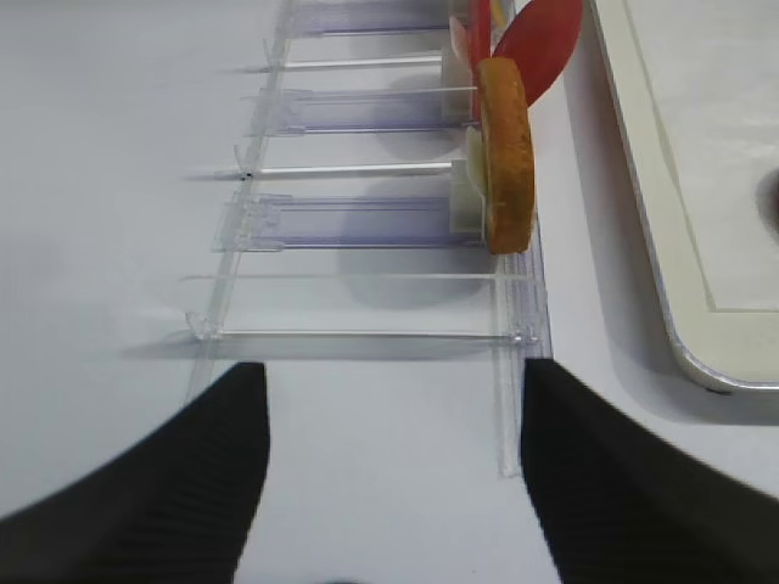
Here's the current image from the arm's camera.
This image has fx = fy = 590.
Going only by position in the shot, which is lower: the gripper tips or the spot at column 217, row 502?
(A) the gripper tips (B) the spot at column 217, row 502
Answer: B
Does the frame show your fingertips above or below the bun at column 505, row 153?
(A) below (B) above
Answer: A
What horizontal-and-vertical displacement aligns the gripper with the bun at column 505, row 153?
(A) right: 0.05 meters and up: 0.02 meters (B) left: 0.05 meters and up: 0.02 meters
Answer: A
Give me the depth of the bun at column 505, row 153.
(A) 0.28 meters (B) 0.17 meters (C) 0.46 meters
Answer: A
